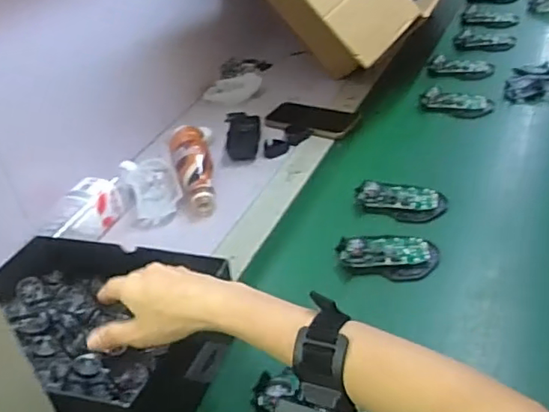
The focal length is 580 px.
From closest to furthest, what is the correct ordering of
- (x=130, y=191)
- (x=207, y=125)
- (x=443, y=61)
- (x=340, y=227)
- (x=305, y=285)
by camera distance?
(x=305, y=285) → (x=340, y=227) → (x=130, y=191) → (x=207, y=125) → (x=443, y=61)

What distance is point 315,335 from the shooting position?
1.312ft

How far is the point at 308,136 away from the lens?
1.00 meters

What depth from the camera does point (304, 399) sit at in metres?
0.41

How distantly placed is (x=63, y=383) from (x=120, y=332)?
0.480ft

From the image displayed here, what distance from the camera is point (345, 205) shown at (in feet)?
2.71

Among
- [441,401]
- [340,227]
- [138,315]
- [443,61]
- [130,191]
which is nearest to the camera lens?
[441,401]

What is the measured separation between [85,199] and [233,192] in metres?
0.21

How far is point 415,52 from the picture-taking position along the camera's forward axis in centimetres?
135.3

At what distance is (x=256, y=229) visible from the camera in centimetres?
79.0

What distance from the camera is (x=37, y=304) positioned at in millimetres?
626

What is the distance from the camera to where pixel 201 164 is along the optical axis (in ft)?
2.85

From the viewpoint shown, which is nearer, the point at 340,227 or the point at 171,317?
the point at 171,317

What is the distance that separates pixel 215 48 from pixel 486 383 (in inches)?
40.40

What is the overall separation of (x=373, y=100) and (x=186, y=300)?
770mm

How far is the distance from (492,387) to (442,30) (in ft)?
4.36

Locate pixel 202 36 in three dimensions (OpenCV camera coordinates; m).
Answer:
(-0.146, -0.343, 1.177)

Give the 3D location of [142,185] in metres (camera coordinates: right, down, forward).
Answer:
(-0.197, -0.031, 0.868)

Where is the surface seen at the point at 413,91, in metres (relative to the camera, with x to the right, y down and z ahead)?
(0.266, -0.221, 1.117)

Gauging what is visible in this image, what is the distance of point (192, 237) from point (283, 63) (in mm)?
663

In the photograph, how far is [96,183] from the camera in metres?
0.81

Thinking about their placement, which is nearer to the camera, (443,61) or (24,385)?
(24,385)

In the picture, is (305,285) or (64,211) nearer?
(305,285)
